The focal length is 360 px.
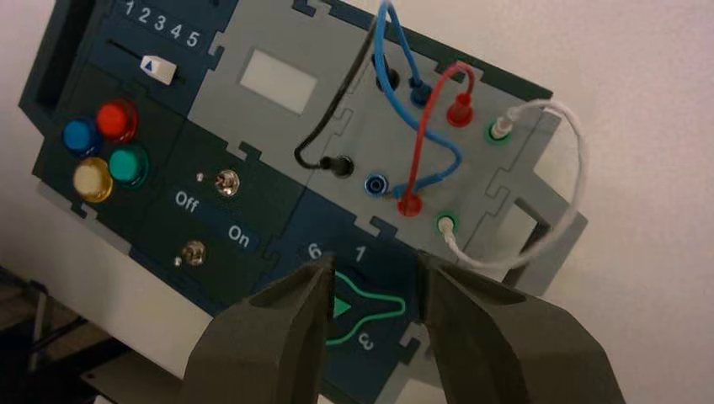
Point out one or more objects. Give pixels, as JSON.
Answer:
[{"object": "red wire", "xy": [422, 135]}, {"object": "white wire", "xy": [580, 177]}, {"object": "green knob", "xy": [341, 307]}, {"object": "black wire", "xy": [337, 96]}]

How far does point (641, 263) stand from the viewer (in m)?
0.253

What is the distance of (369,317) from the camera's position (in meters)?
0.192

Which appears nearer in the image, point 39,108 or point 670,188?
point 670,188

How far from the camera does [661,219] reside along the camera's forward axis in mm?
250

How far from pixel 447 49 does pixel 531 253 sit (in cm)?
12.2

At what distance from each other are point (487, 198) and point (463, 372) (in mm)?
115

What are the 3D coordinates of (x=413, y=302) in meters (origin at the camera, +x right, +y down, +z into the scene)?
(0.034, 0.059, 0.207)

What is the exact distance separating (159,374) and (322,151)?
20.06 inches

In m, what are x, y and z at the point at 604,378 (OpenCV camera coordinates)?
(0.049, 0.035, 0.070)

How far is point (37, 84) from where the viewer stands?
273 mm

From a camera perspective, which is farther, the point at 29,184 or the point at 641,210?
the point at 29,184

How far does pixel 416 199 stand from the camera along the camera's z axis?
0.203 meters

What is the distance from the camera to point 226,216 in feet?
0.778

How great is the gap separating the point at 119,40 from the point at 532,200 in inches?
11.65

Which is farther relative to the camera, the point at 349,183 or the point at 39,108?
the point at 39,108

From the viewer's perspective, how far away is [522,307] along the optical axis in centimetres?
8.5

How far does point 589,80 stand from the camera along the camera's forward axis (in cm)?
26.0
